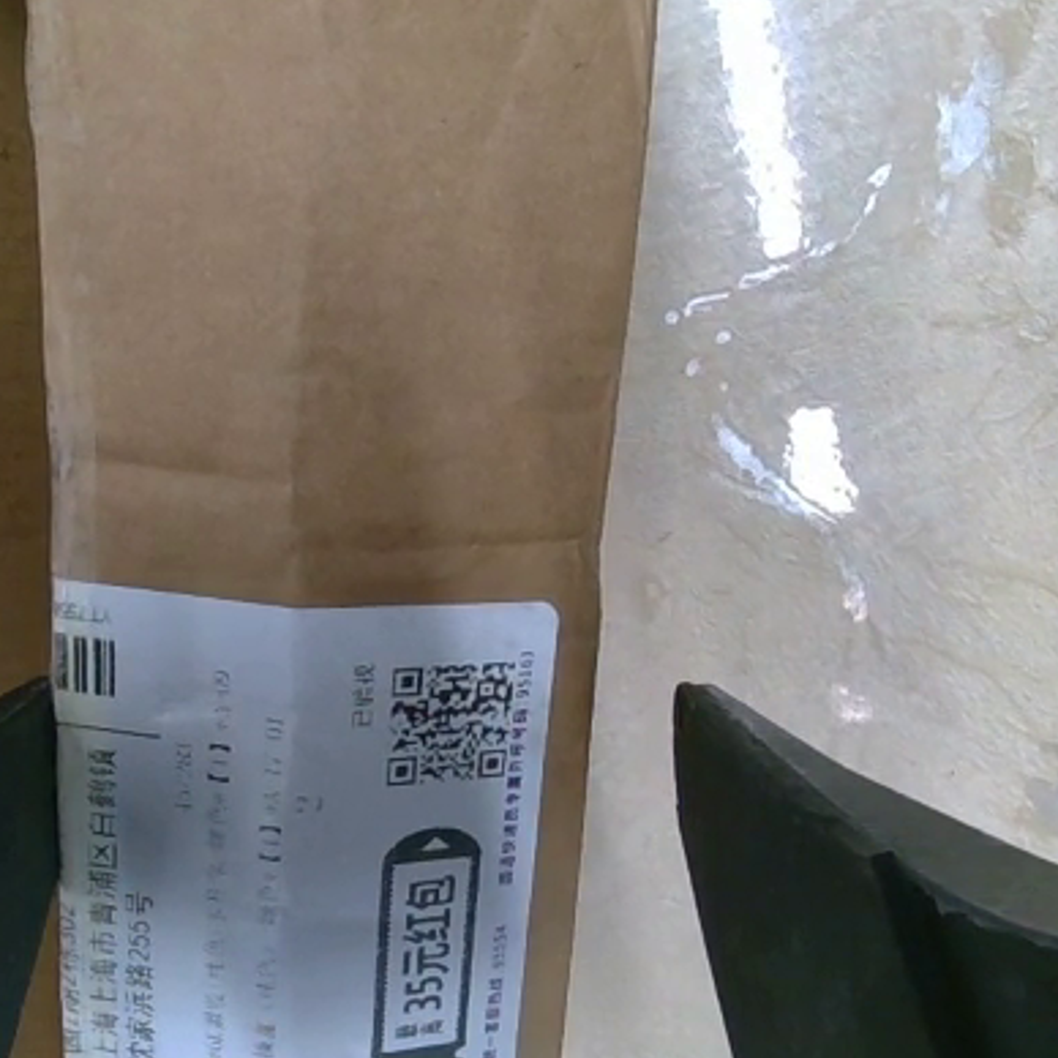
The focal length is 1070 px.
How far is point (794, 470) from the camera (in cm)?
20.1
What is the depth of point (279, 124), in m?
0.11
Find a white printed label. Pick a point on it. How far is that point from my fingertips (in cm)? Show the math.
Where the fingertips would meet: at (375, 705), depth ≈ 14.8 cm
White printed label: at (298, 792), depth ≈ 12.9 cm
Forward = object depth - fingertip depth = 12.9 - 14.8 = -1.9 cm
Right of the fingertips ≈ -0.8 cm
Down from the fingertips ≈ 0.8 cm
Distance = sqrt(forward^2 + right^2 + down^2) = sqrt((-1.9)^2 + (-0.8)^2 + 0.8^2) = 2.2 cm
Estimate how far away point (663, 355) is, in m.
0.20
